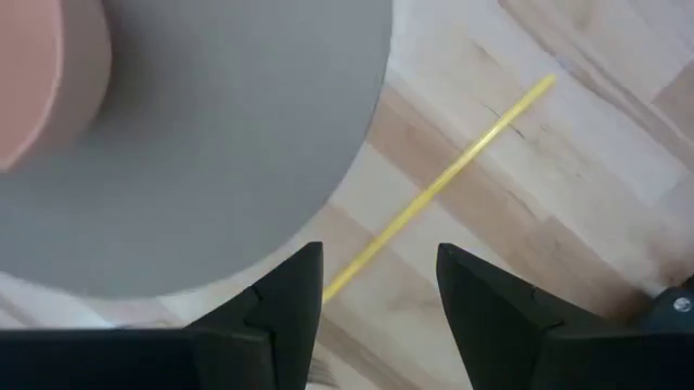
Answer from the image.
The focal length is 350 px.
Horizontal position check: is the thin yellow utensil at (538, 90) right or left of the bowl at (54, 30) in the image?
right

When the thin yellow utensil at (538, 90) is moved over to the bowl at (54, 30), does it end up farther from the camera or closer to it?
closer

